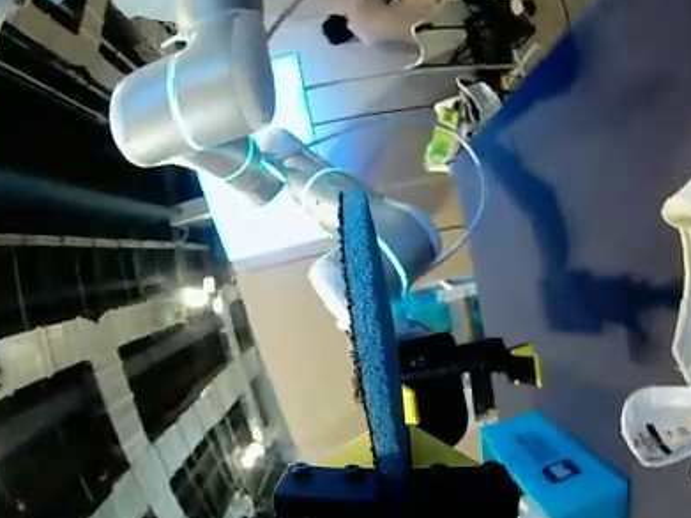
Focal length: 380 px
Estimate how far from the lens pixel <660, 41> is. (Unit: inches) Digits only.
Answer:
8.4
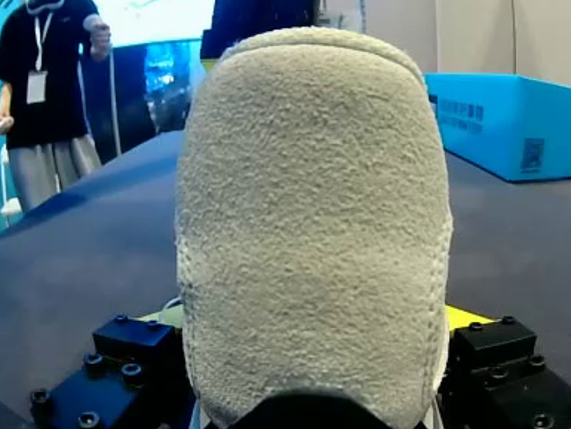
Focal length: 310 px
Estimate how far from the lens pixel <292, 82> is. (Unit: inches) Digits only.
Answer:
2.4
